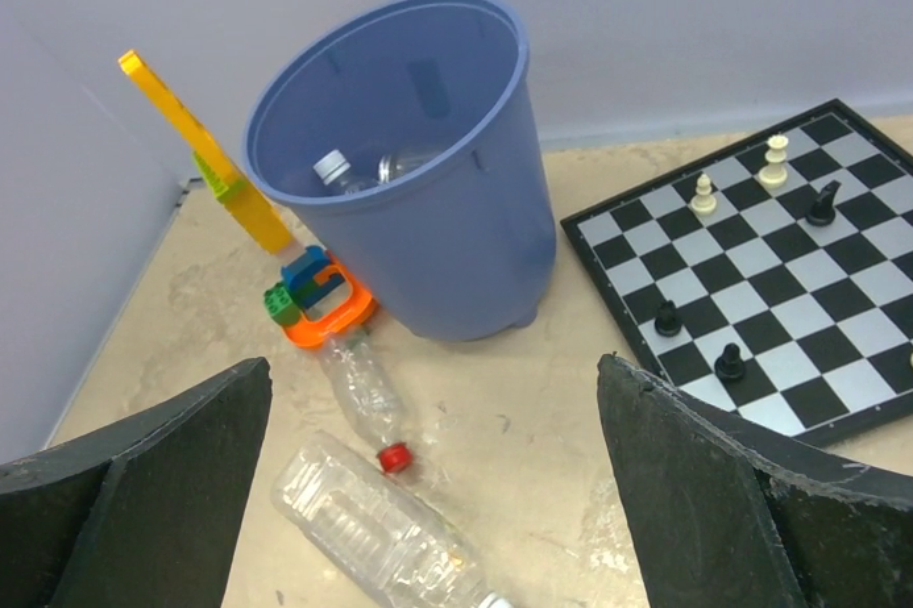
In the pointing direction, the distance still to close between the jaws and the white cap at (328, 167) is 383 millimetres.
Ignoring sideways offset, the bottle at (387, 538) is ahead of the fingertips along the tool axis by 91 millimetres.
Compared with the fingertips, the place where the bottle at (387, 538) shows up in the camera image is lower.
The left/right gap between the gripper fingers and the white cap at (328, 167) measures 98 millimetres left.
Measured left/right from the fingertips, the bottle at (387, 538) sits 35 millimetres left.
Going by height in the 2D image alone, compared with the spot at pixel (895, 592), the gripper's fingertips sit higher.
